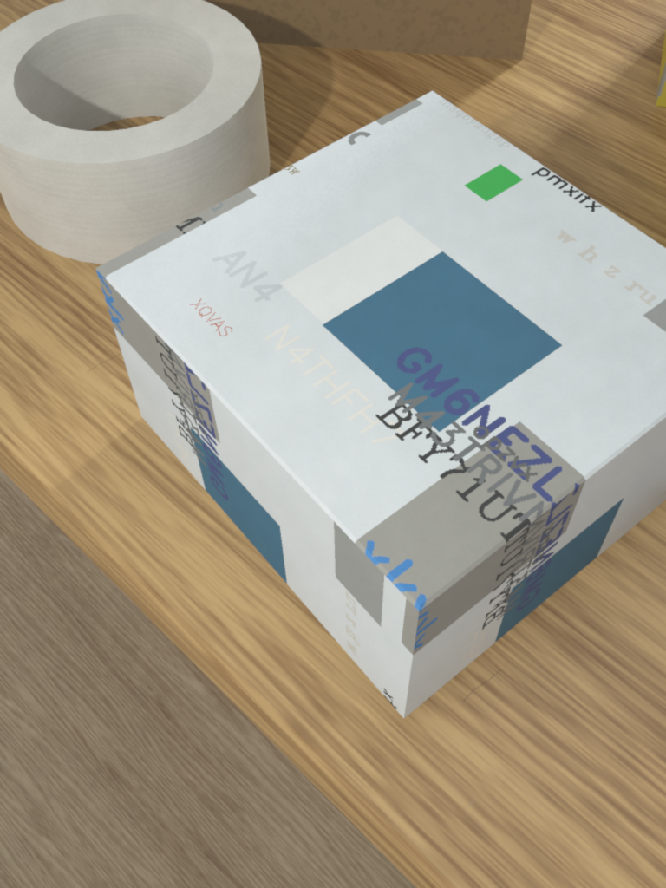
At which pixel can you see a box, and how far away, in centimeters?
(408,381), 23.4 centimeters

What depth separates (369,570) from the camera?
0.690 ft

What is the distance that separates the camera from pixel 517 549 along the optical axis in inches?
8.56

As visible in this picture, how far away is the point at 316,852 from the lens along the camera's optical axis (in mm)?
1103

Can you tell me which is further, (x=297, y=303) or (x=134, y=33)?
(x=134, y=33)

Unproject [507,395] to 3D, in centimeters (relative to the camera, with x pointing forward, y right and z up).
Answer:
(23.1, 4.4, 1.2)

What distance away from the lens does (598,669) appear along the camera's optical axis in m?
0.264

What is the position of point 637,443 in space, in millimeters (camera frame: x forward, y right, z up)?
(226, 74, 0)

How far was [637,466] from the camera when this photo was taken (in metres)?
0.242

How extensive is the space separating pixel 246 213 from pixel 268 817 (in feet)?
3.295

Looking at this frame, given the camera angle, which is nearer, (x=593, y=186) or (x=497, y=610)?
(x=497, y=610)

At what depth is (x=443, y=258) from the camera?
0.259 meters

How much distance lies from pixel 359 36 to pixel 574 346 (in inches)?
10.32

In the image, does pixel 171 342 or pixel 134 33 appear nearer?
pixel 171 342

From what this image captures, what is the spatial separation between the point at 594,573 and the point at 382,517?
0.100m

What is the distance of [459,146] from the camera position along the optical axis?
0.287 m

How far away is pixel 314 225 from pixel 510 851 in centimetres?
17.7

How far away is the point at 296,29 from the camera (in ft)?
1.435
